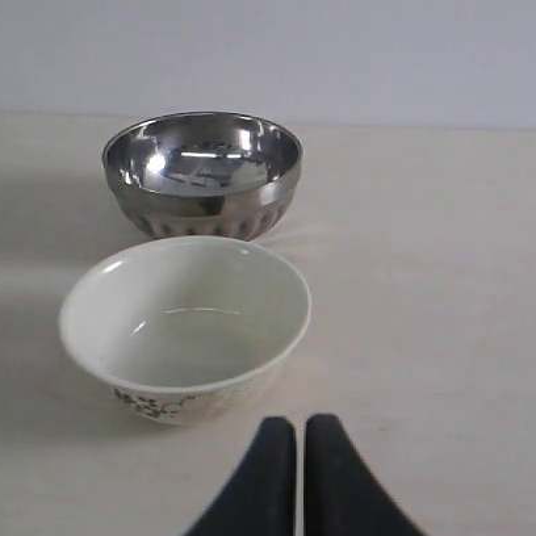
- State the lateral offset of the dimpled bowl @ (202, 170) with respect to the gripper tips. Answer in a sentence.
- For the fingers to line up with the dimpled bowl @ (202, 170), the hand should shift 7.3 centimeters left.
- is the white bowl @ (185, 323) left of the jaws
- yes
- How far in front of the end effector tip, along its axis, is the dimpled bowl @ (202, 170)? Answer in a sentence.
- Depth-wise, along the approach, the dimpled bowl @ (202, 170) lies in front of the fingers by 39.1 centimeters.
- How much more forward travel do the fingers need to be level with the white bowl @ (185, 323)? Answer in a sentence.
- In the pointing direction, the distance still to close between the jaws and the white bowl @ (185, 323) is 26.0 centimeters.
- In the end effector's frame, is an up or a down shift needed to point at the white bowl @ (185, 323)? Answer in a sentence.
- For pointing at the white bowl @ (185, 323), the required vertical shift in the end effector's frame is down.
